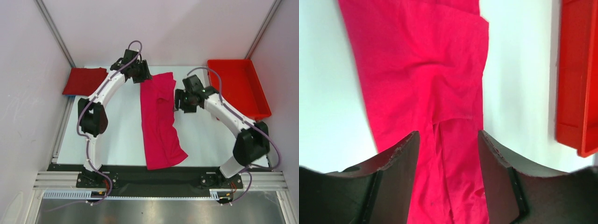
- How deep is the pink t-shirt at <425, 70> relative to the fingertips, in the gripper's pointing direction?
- Close to 15.5 centimeters.
